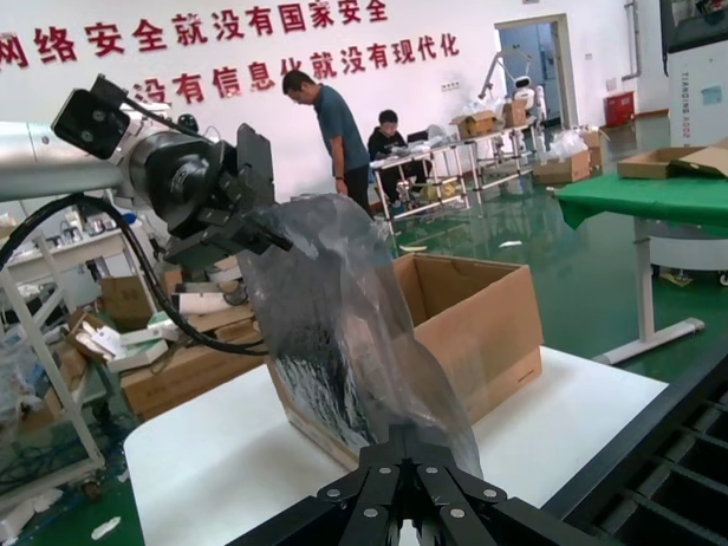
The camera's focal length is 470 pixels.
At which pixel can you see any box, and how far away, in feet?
(473, 327), 2 feet
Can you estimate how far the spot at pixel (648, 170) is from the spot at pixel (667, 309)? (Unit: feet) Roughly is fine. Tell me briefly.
The distance from the spot at pixel (667, 309) to the spot at pixel (648, 170) is 3 feet.
